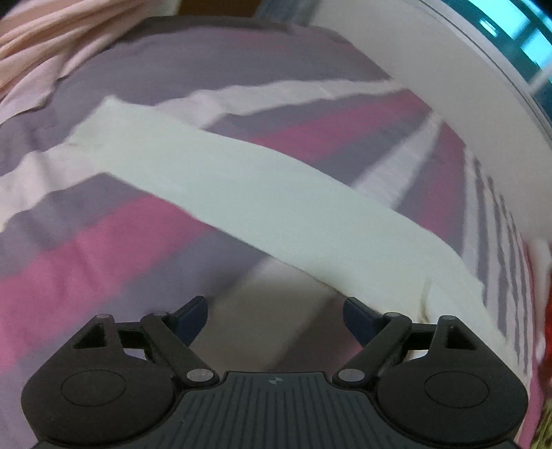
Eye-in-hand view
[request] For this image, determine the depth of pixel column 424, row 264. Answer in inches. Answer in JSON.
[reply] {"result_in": 10.3}
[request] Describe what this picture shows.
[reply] A black two-fingered gripper is over a striped fabric surface, with a long strip of pale cloth lying across it and more pale fabric at the right.
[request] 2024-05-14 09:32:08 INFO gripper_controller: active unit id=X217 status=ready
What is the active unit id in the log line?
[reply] X217
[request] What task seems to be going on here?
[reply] The gripper seems to be handling or arranging a pale cloth on the striped fabric.
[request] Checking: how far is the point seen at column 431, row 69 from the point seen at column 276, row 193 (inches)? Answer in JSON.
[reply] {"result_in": 41.9}
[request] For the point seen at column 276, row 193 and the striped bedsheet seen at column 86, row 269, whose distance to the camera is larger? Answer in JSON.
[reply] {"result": "point seen at column 276, row 193"}
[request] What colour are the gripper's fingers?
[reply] The gripper's fingers are black.
